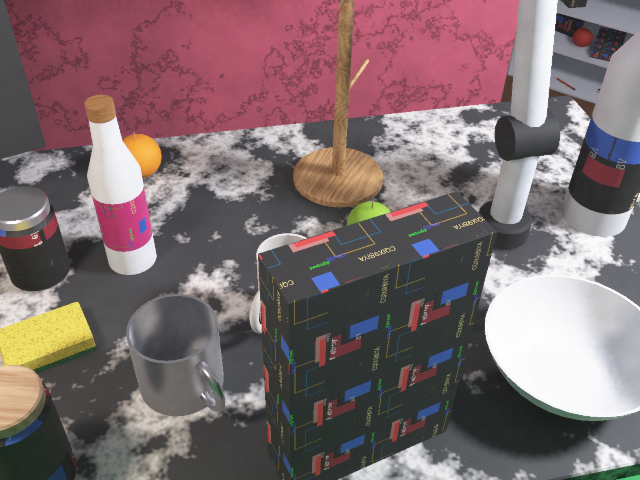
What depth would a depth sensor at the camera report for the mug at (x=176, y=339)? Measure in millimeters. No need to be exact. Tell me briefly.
Its depth is about 795 mm.
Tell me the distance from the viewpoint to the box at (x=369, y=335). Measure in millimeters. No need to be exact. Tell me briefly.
Depth: 561 mm.
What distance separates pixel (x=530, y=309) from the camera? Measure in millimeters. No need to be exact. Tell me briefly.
It's 831 mm away.
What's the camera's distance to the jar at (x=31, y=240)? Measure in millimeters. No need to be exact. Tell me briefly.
It's 812 mm away.
